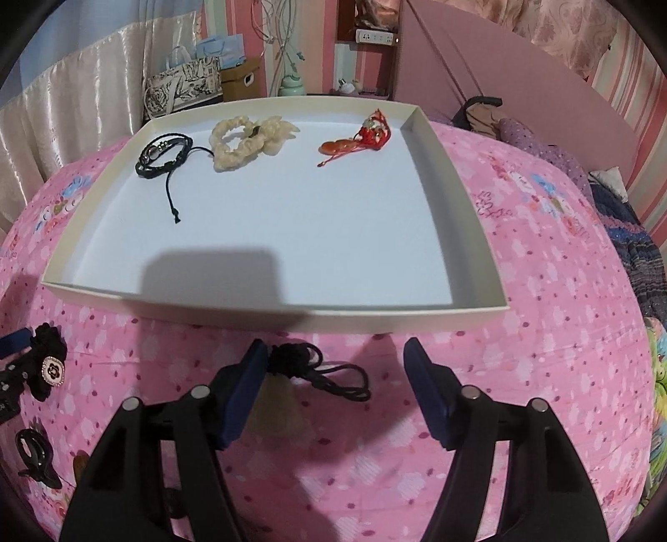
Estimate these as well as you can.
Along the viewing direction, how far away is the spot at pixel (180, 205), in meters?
0.184 meters or so.
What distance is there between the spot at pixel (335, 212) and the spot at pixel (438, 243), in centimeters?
Best guess: 7.8 centimeters.
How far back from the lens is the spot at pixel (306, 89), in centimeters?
That's 89.7 centimeters.
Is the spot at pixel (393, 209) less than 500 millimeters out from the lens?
yes
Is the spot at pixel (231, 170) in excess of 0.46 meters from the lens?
no
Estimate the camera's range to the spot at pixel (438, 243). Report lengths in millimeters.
About 173 millimeters.
